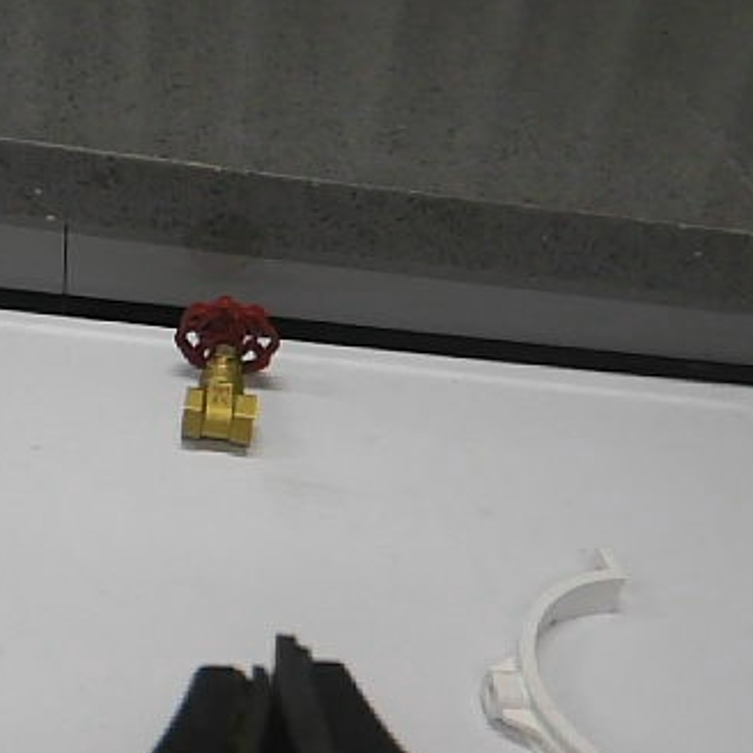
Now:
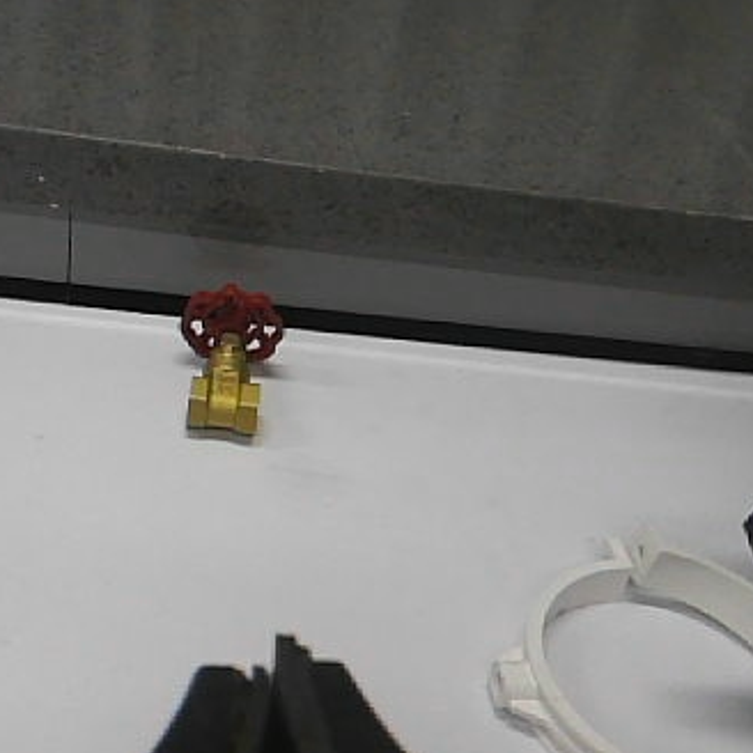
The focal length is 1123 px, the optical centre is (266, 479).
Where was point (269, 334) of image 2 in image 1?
[264, 345]
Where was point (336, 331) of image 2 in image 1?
[332, 343]
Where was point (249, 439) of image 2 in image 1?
[244, 450]
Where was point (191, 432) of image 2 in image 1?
[186, 443]
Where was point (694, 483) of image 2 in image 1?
[686, 494]
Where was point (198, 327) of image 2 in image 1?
[194, 338]
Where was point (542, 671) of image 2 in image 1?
[535, 681]
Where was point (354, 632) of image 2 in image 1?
[350, 639]
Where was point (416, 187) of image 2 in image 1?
[410, 199]
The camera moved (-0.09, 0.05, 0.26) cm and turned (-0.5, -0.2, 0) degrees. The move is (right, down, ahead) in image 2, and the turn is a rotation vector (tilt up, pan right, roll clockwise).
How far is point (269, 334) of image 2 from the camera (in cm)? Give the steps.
Match in image 1: (264, 345)
Lens distortion: small
Without the rotation = (264, 345) rotated by (0.5, 0.2, 0) degrees = (268, 335)
Shift in x = 268 − 269 = -1 px, too small to triangulate
Depth ≈ 56.8 cm
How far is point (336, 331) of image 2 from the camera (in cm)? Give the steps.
Match in image 1: (332, 343)
Lens distortion: small
Without the rotation = (332, 343) rotated by (0.5, 0.2, 0) degrees = (336, 333)
Shift in y = 333 − 331 = 2 px, too small to triangulate
Depth ≈ 62.7 cm
